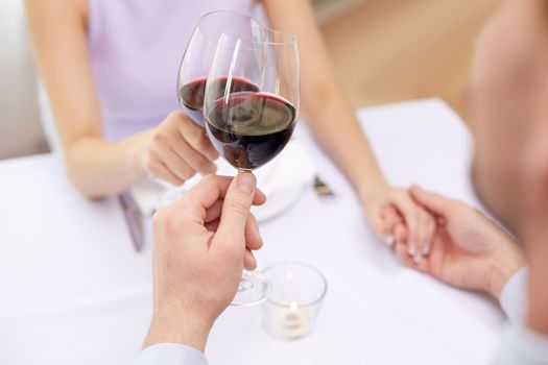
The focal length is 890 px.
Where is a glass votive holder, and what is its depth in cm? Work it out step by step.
Location: (292, 299)
Edges: (284, 339), (301, 263)
Span in pixels = √((301 − 284)² + (339 − 263)²) = 78 px
Actual span ≈ 6.5 cm
Depth = focal length × actual span ÷ span in pixels = 890 × 6.5 ÷ 78 = 74.2 cm
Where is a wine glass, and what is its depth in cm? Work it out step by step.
Location: (252, 108)
Edges: (245, 305), (254, 27)
Span in pixels = √((254 − 245)² + (305 − 27)²) = 278 px
Actual span ≈ 20.5 cm
Depth = focal length × actual span ÷ span in pixels = 890 × 20.5 ÷ 278 = 65.6 cm
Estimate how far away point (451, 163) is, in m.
0.921
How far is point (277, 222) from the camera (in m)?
0.832
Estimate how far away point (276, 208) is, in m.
0.828
